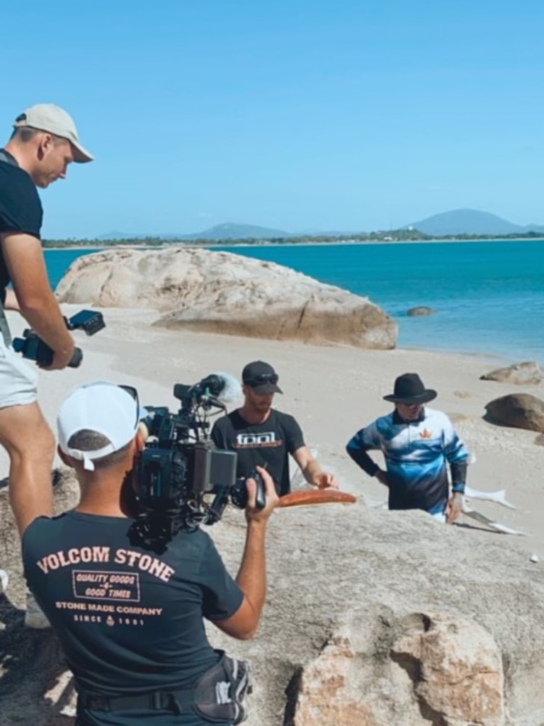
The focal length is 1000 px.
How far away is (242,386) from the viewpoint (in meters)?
6.21

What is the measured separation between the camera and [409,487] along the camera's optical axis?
6.57m

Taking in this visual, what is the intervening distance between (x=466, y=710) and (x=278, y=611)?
89cm

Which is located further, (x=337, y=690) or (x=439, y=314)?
(x=439, y=314)

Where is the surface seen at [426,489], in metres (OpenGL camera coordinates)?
(1.01, -0.83, -6.56)

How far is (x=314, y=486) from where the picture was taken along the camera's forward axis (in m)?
6.36

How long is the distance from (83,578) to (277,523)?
2.43 m

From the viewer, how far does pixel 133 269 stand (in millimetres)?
32188

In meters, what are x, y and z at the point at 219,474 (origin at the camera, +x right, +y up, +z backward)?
(-0.15, -0.33, -2.91)

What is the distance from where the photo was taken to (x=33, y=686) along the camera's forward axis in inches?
167

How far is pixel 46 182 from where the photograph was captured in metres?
4.46

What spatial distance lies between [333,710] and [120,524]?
1600mm

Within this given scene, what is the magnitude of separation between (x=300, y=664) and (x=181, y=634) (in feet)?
4.61

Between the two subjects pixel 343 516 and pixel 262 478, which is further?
pixel 343 516

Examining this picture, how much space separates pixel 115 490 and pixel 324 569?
1913mm

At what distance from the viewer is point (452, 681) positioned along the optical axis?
3.96 metres

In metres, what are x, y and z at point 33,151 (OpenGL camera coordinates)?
(-1.04, 0.92, -4.36)

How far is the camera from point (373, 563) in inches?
179

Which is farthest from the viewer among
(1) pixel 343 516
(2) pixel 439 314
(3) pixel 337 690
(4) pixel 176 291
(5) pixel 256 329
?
(2) pixel 439 314

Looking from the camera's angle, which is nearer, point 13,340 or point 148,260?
point 13,340

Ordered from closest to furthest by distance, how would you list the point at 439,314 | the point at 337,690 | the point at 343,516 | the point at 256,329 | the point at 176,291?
the point at 337,690
the point at 343,516
the point at 256,329
the point at 176,291
the point at 439,314

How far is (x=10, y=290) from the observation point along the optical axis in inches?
190

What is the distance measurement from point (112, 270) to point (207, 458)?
30003mm
